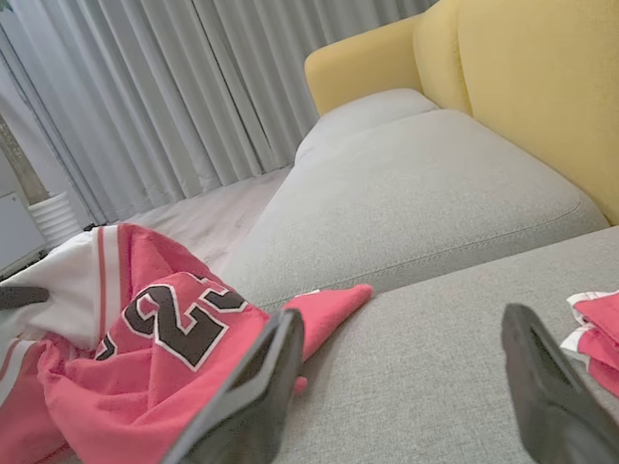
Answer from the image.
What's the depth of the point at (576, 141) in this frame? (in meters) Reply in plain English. The point at (576, 141) appears at a camera distance of 0.649 m.
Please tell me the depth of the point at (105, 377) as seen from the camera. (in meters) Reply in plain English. In this image, the depth of the point at (105, 377) is roughly 0.318 m.
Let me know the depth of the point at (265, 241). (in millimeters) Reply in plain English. Relative to the camera, the point at (265, 241) sits at a depth of 777 mm.
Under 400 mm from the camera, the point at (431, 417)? Yes
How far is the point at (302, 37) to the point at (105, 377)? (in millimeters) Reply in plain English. The distance of the point at (302, 37) from the point at (105, 377) is about 3507 mm.
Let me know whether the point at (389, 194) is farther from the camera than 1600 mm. No
